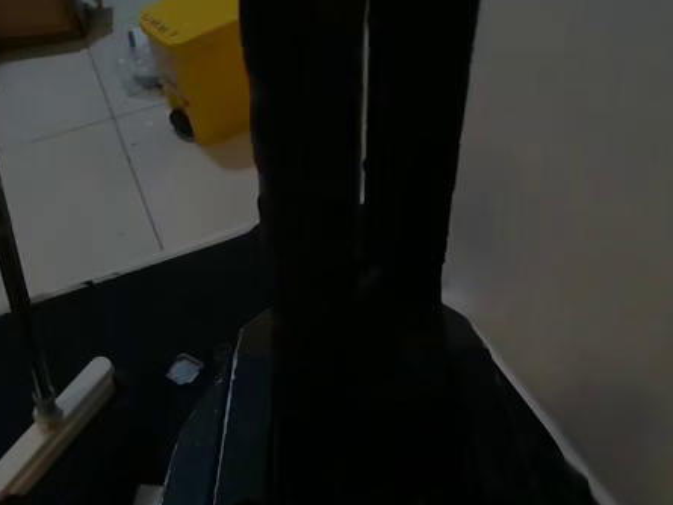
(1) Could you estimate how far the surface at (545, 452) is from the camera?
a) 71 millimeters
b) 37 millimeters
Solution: a)
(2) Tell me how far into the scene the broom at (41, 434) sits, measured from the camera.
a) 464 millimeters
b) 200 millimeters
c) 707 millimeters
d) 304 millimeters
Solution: c)
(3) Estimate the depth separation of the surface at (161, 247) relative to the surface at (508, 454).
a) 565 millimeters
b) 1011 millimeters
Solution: b)
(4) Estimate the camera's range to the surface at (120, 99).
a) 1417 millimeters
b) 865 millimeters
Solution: a)
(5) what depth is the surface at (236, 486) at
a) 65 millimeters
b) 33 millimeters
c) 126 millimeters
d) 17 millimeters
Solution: a)
